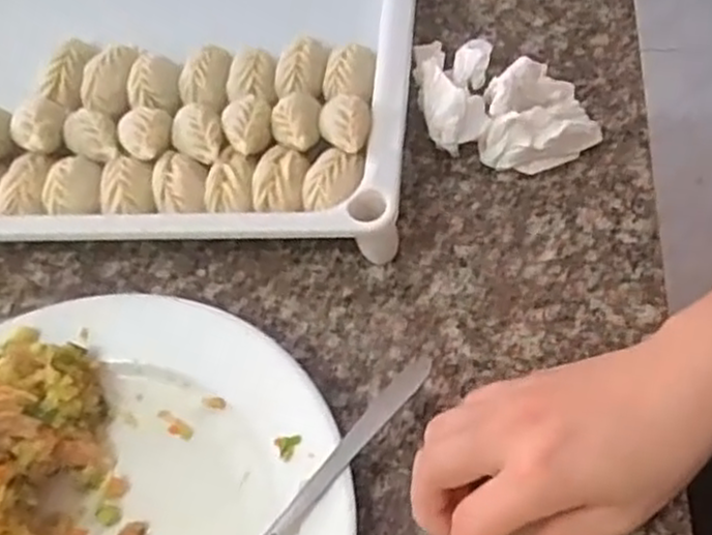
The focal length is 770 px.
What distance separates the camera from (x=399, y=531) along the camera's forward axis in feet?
1.145

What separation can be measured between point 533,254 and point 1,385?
0.261 m

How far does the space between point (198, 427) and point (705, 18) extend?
4.592 feet

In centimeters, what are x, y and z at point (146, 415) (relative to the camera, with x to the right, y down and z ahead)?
(-9.8, 7.1, 39.2)

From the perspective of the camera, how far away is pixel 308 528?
336mm

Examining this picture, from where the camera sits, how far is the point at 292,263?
436 millimetres

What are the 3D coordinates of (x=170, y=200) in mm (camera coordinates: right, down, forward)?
(-93, -35, 422)

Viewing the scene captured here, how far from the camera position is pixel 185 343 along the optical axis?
399mm

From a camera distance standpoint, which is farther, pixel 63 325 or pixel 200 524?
pixel 63 325

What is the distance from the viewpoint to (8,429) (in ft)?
1.184

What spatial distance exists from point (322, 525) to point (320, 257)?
15.1 centimetres

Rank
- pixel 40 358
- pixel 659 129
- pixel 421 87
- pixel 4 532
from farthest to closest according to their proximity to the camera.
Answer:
1. pixel 659 129
2. pixel 421 87
3. pixel 40 358
4. pixel 4 532

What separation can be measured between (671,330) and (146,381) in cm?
25.1

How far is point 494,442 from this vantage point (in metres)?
0.302

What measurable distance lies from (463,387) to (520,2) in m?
0.272

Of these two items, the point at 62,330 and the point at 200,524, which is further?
the point at 62,330

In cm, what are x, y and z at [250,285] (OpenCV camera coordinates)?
(-5.5, 1.0, 43.3)

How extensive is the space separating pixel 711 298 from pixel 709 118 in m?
1.131

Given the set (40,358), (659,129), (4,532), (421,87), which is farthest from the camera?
(659,129)

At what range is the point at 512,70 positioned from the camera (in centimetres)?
42.5

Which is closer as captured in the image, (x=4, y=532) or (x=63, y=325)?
(x=4, y=532)

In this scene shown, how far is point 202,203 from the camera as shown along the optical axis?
1.377 ft

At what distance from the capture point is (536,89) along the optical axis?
0.433 m
